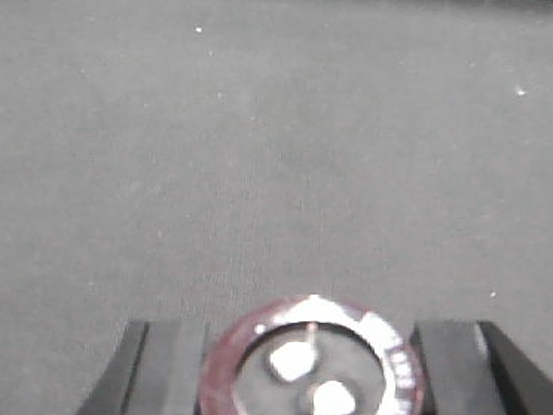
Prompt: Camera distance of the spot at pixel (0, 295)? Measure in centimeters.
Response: Approx. 47.4cm

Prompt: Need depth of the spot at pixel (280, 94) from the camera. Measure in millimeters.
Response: Approx. 634mm

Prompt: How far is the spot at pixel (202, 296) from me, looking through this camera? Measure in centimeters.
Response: Approx. 48.0cm

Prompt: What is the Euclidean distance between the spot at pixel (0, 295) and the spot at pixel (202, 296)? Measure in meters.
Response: Approx. 0.126m

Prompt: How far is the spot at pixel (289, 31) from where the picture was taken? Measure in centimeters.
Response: Approx. 70.5cm

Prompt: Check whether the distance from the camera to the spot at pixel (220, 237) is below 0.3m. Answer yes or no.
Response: No

